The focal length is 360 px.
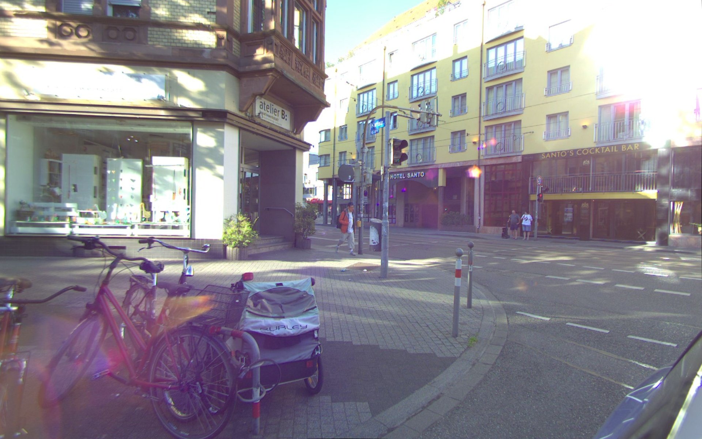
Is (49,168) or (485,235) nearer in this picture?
(49,168)

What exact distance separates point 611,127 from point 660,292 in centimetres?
1780

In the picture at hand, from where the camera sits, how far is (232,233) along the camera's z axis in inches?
341

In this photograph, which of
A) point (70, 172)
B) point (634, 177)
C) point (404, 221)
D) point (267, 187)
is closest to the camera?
point (70, 172)

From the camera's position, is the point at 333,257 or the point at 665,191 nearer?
the point at 333,257

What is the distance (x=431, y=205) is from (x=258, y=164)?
3609cm

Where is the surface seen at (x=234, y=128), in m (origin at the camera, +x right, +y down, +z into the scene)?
(-2.81, -2.09, 9.09)

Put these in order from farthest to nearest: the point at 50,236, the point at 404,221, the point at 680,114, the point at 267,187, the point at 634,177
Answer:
1. the point at 404,221
2. the point at 634,177
3. the point at 680,114
4. the point at 267,187
5. the point at 50,236

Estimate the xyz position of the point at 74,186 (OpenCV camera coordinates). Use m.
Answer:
(-6.72, -0.68, 8.97)

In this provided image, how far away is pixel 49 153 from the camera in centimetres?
957

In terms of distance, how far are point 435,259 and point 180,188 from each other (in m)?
7.57

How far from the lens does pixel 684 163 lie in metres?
18.5

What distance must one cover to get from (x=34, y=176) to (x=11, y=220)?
1305 mm

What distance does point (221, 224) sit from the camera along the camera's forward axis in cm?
877

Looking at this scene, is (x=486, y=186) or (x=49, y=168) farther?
(x=486, y=186)

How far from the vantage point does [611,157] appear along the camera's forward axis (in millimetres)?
20881

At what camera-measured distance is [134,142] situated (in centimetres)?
1253

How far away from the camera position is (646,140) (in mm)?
19189

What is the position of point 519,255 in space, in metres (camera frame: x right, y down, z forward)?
(5.90, 1.31, 12.41)

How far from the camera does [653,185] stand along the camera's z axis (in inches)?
763

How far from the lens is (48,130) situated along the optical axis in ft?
31.5

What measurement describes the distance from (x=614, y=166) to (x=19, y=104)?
25.9 metres

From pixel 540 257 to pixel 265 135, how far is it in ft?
31.1
